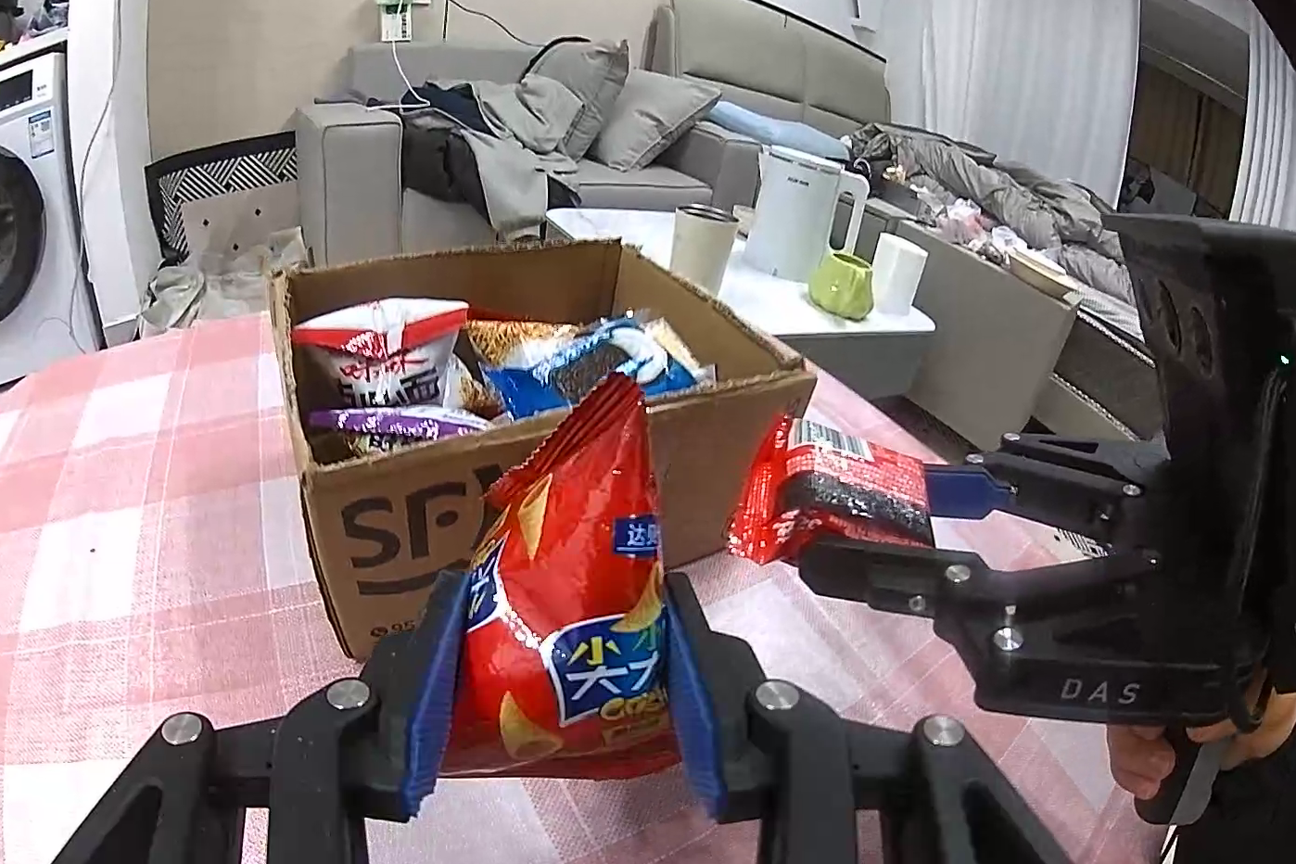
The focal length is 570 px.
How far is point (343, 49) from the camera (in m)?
1.498
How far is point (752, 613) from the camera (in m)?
0.242
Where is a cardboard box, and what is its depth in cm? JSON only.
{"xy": [386, 520], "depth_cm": 16.7}
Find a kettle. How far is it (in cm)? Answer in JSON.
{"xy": [803, 185], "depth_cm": 85.2}
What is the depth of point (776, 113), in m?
2.388
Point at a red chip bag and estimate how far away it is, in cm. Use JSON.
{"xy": [561, 692], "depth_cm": 9.5}
